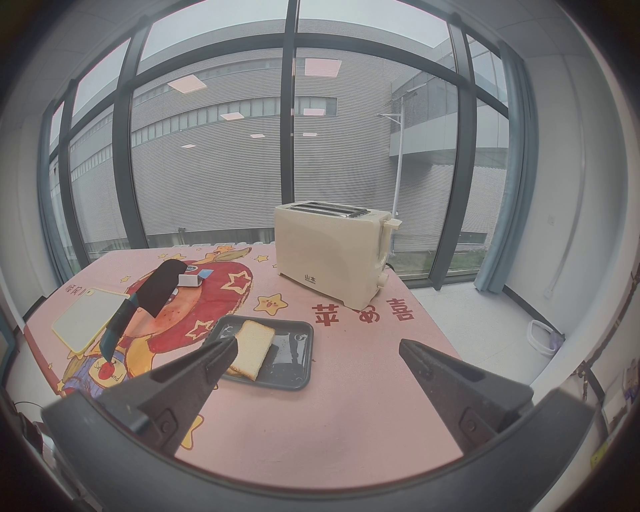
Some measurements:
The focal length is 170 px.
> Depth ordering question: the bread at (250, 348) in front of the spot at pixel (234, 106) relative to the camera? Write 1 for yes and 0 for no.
1
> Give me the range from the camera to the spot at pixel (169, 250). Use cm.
53.7 cm
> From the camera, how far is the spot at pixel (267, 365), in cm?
20.5 cm
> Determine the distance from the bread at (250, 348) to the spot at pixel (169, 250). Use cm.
60.4 cm
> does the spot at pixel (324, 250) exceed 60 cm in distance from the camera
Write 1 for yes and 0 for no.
0
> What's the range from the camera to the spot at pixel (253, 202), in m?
1.229 m
